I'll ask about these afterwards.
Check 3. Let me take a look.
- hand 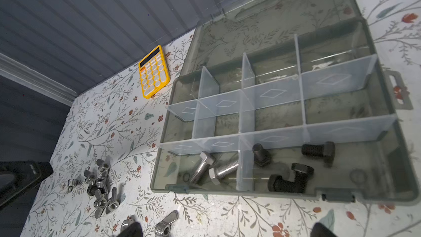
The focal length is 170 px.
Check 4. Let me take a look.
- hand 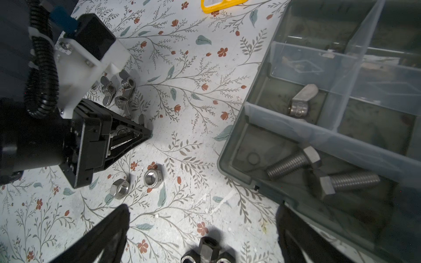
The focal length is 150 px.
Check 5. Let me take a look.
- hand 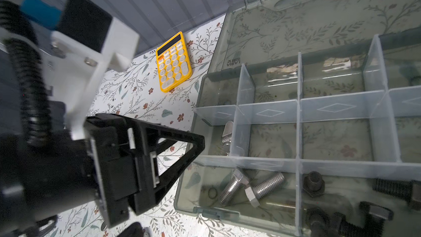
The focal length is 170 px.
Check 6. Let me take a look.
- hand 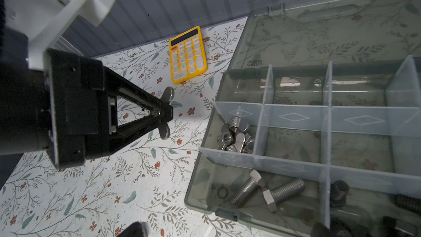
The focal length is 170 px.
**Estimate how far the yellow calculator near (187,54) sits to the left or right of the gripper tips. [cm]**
left by 8.4 cm

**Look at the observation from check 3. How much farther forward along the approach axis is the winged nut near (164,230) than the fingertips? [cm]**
11.0 cm

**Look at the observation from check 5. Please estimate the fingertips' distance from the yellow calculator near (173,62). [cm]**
38.5 cm

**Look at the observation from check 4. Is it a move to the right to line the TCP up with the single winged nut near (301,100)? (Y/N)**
Y

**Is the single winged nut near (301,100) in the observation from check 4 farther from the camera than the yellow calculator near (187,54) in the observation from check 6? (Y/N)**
N

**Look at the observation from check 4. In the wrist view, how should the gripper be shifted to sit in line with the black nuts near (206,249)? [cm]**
right by 0.5 cm, down by 8.9 cm

